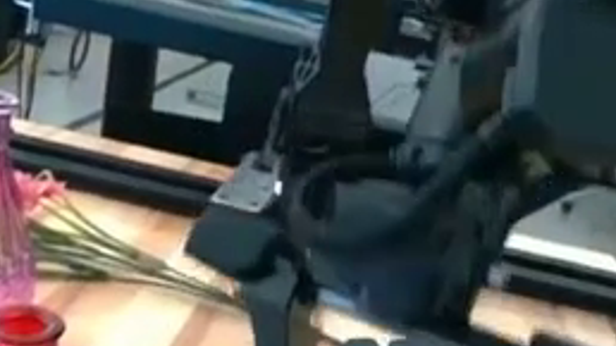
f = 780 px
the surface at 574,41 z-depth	24.9 cm
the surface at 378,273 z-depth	30.9 cm
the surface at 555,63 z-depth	24.6 cm
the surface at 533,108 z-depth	24.1 cm
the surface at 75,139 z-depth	88.4 cm
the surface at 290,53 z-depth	106.2 cm
